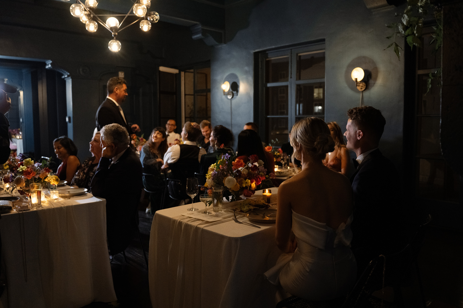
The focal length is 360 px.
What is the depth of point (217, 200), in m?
2.248
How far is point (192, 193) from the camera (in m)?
2.313
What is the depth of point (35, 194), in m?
2.384
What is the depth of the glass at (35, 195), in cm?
242.0
